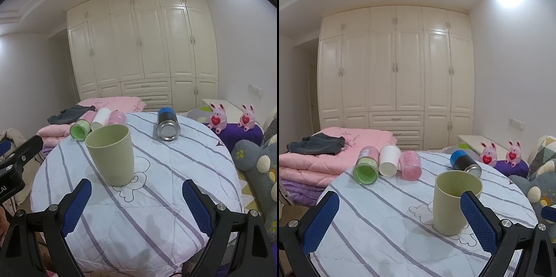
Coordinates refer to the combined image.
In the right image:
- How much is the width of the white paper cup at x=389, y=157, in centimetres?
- about 5.9 centimetres
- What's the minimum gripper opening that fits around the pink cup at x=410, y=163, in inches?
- about 2.2 inches
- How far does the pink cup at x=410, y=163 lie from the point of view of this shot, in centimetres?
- about 39.0 centimetres
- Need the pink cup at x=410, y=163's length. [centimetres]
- about 8.8 centimetres
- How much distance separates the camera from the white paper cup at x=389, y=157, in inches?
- about 16.5 inches
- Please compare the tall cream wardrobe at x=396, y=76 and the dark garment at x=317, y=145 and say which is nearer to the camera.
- the dark garment
